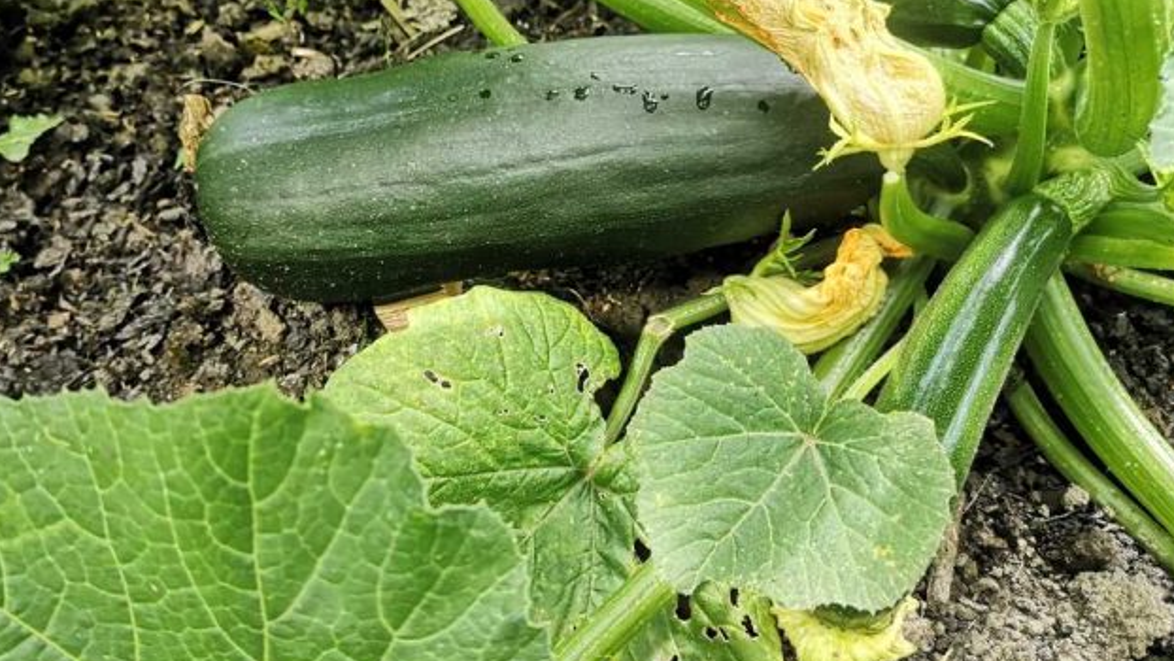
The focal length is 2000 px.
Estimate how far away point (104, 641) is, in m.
0.62
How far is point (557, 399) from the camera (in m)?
0.79
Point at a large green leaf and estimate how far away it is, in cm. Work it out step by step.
Position in the image: (508, 431)
Opposite edges: (421, 306), (618, 582)
Span in the image = √((618 − 421)² + (582 − 306)²) = 339 px
Physical span ≈ 13.4 cm
Depth = focal length × physical span / span in the image = 2000 × 13.4 / 339 = 79.1 cm
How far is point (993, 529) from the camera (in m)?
0.87
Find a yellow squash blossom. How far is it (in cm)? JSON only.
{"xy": [846, 63], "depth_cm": 75.8}
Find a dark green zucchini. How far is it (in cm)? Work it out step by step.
Position in the image: (516, 167)
Opposite edges: (199, 201), (867, 161)
Span in the image = √((867 − 199)² + (201 − 161)²) = 669 px
Physical span ≈ 29.6 cm
Depth = focal length × physical span / span in the image = 2000 × 29.6 / 669 = 88.5 cm
